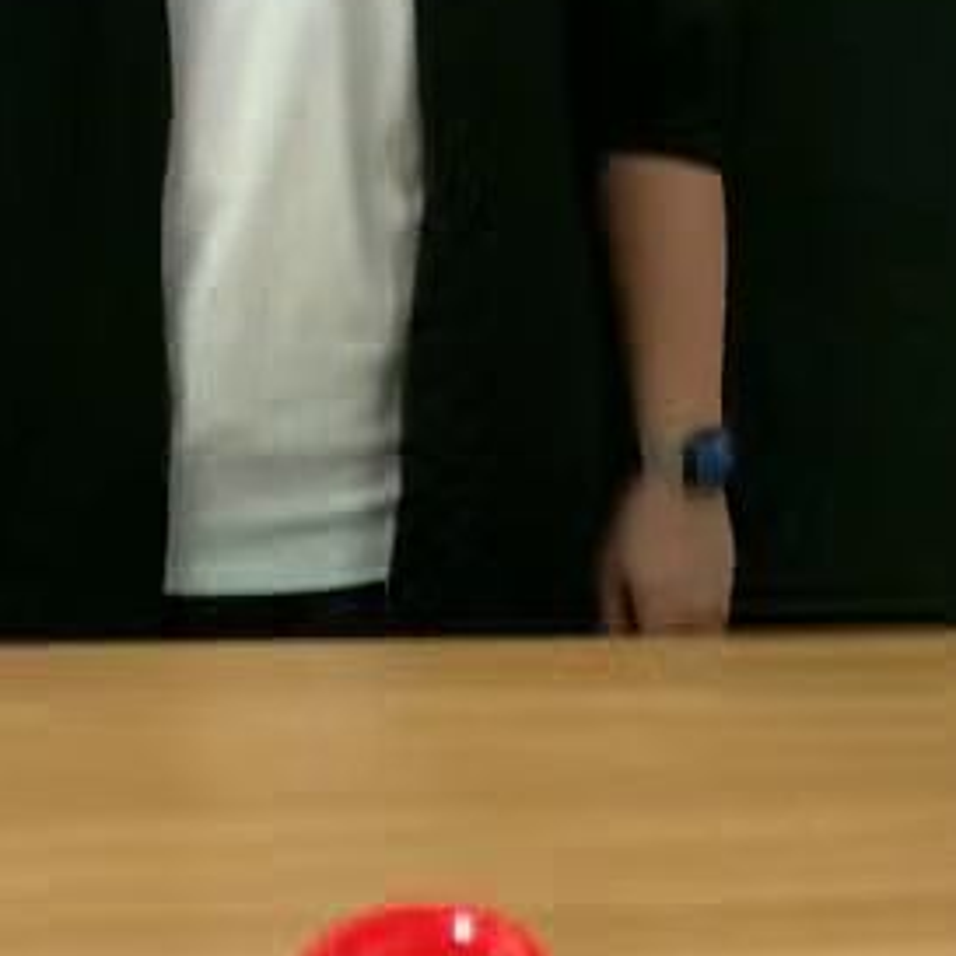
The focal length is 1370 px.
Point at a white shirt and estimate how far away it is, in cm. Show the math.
Position in the image: (292, 215)
Edges: (173, 38), (411, 30)
Size in the image = √((411 − 173)² + (38 − 30)²) = 238 px
True size ≈ 11.7 cm
Depth = focal length × true size / size in the image = 1370 × 11.7 / 238 = 67.3 cm
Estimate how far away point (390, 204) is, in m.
0.697
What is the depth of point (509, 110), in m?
0.694
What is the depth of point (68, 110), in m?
0.663
